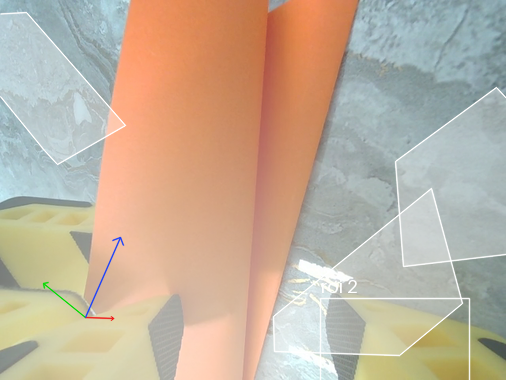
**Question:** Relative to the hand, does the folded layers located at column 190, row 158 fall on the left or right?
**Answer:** left

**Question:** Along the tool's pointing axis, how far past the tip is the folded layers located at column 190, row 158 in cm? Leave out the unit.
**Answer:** 0.6

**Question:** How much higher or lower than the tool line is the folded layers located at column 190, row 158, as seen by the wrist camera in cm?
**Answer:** up by 4.5

